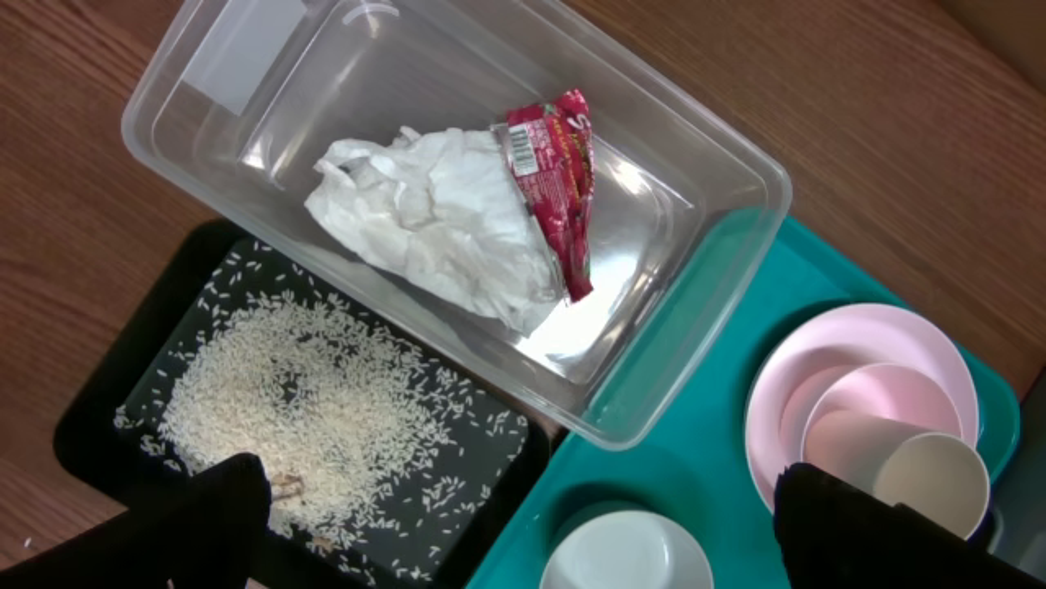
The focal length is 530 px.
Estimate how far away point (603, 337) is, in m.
0.391
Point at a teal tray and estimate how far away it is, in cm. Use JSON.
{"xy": [680, 473], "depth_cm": 40.2}
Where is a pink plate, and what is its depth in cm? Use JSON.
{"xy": [862, 334], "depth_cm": 39.8}
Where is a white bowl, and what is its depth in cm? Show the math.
Position in the image: (630, 550)
Edge pixels: (554, 549), (701, 549)
Apparent size = 701 - 554 = 147 px
Real size: about 10.6 cm
Depth = focal length * real size / apparent size = 530 * 10.6 / 147 = 38.2 cm
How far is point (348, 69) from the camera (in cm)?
36.5
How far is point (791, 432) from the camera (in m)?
0.381
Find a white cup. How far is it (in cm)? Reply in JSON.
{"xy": [906, 463], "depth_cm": 31.8}
